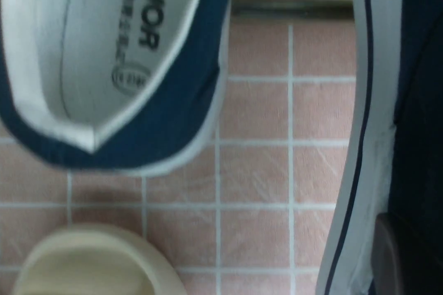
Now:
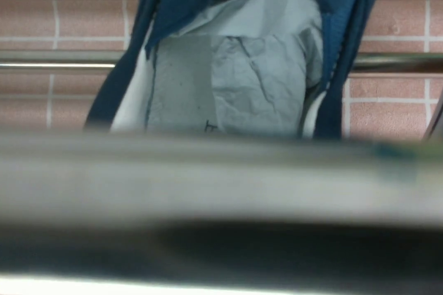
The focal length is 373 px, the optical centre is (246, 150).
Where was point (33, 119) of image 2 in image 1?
out of view
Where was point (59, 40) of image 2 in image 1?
out of view
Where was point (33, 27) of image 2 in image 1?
out of view
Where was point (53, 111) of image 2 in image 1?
out of view
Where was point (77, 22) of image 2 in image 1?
out of view
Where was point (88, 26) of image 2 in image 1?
out of view
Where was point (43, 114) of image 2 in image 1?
out of view
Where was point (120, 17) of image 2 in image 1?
out of view
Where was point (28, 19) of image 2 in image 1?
out of view
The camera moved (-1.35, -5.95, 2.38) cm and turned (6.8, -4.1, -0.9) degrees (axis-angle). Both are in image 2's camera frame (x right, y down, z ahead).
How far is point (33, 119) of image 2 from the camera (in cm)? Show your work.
In image 1: out of view, so can't triangulate
Depth: about 25.0 cm
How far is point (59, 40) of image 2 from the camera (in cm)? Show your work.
In image 1: out of view, so can't triangulate
Depth: about 25.7 cm
